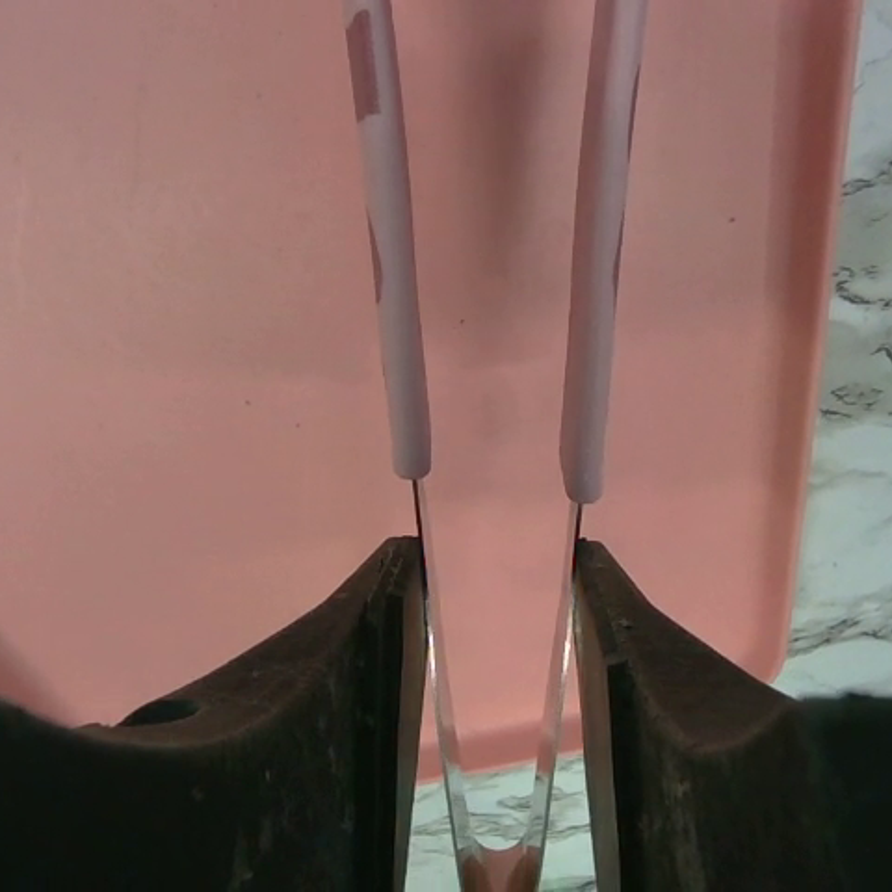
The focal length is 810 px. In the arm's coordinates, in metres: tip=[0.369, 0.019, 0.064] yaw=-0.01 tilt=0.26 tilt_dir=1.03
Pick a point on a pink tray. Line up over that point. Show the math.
Pink tray: at (62, 419)
Spot straight below the gripper: (479, 413)
Offset right in the image ≈ -0.089 m
Offset up in the image ≈ 0.008 m
Image right, in the arm's axes = (cos(yaw), sin(yaw)) = (cos(-0.01), sin(-0.01)) = (1.000, -0.010)
Image up, in the arm's axes = (-sin(yaw), cos(yaw)) = (0.010, 1.000)
Move = offset right · image right + offset up · image up = -0.089 · (1.000, -0.010) + 0.008 · (0.010, 1.000) = (-0.089, 0.009) m
New position = tip + move = (0.369, 0.019) + (-0.089, 0.009) = (0.280, 0.028) m
Distance to move = √((-0.089)² + 0.009²) = 0.089 m
Lined up before moving (within 0.02 m)? 0.089 ≥ 0.02, so no
